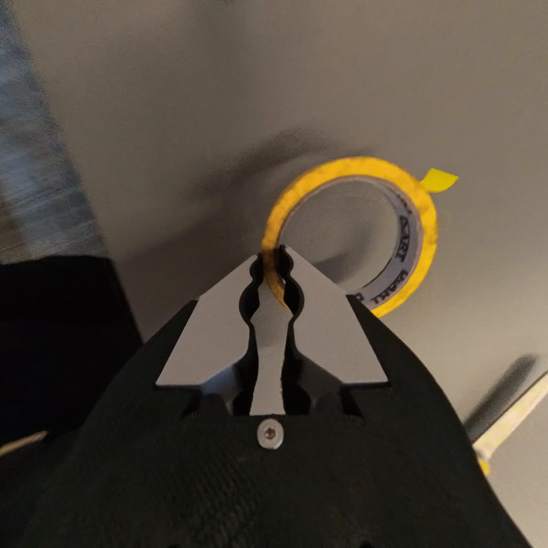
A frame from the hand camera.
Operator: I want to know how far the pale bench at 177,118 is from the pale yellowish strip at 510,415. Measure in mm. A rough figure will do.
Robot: around 349mm
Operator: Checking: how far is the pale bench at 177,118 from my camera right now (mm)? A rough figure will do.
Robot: around 182mm
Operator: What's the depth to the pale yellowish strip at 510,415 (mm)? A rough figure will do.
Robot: around 179mm
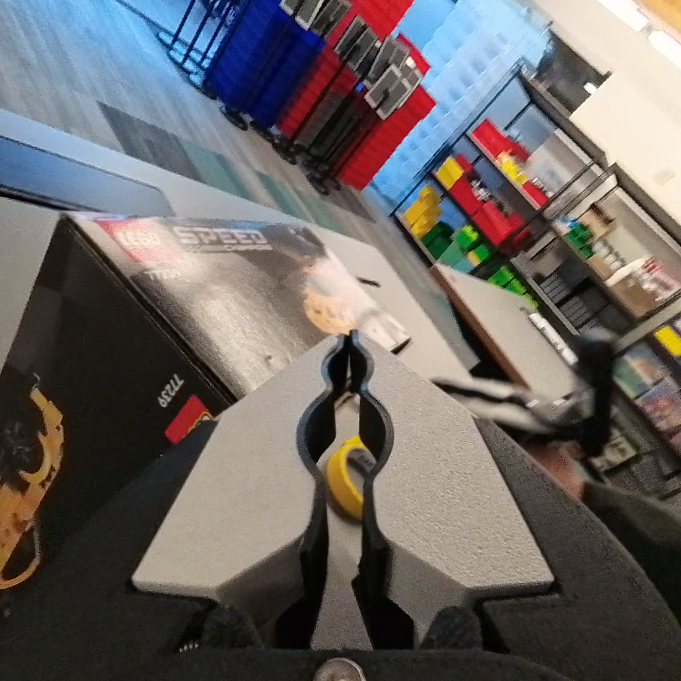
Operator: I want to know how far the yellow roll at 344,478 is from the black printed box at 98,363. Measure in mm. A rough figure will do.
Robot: around 400mm
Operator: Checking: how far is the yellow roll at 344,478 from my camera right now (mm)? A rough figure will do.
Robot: around 502mm
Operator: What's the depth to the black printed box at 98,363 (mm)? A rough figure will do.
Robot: around 143mm
